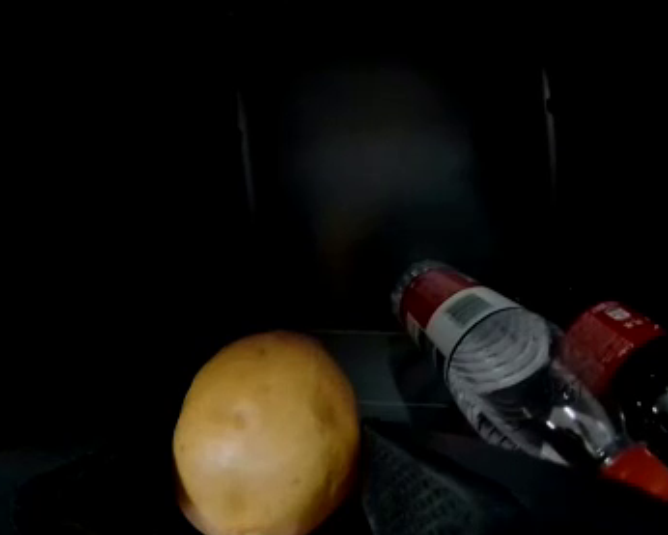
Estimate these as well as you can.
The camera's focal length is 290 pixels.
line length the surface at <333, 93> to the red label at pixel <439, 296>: 8.0 inches
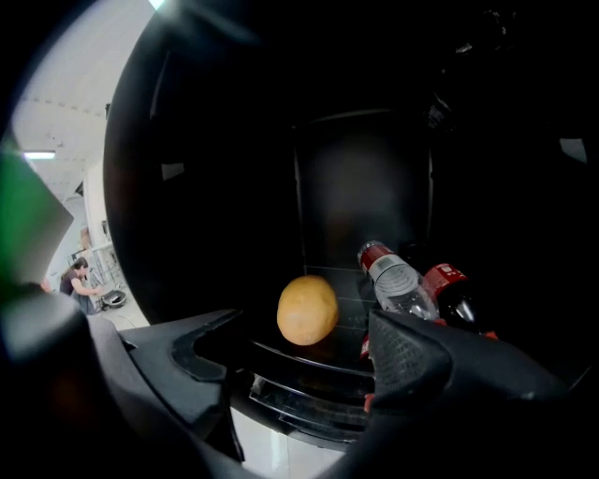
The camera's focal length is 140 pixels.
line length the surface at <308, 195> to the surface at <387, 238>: 8.0 inches
